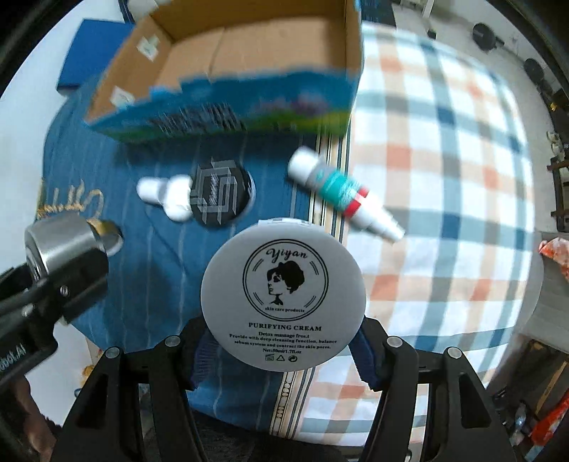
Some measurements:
Prompt: Let me know the depth of the cream jar at (283,299).
Response: 7.7cm

Prompt: Let me know the depth of point (142,234).
Response: 23.4cm

Prompt: Let me know the depth of point (317,124).
Response: 17.7cm

Prompt: Let me know the depth of point (341,293).
Response: 7.6cm

Prompt: Let me know the depth of point (262,76).
Response: 11.6cm

